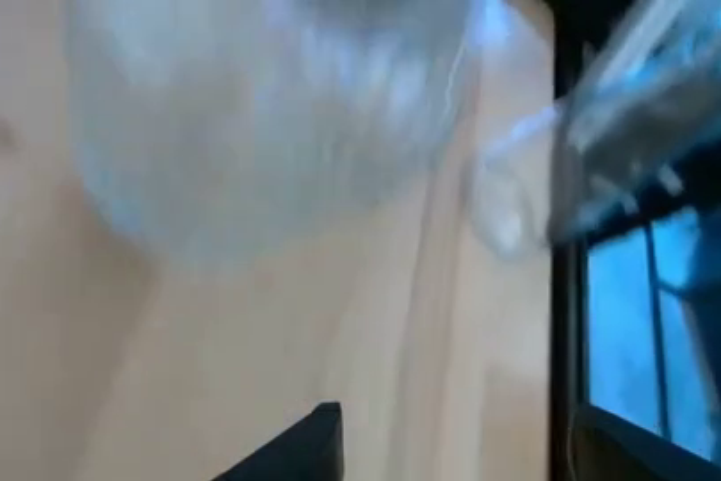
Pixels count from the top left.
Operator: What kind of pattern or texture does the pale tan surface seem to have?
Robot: faint streaks, like wood grain
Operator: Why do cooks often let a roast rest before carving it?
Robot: so it keeps more of its juices
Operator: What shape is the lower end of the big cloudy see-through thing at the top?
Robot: Its lower end looks rounded, with a blurry curved edge.
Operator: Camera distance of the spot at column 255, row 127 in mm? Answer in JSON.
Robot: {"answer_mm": 214}
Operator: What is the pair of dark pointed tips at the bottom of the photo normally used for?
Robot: gripping and picking things up
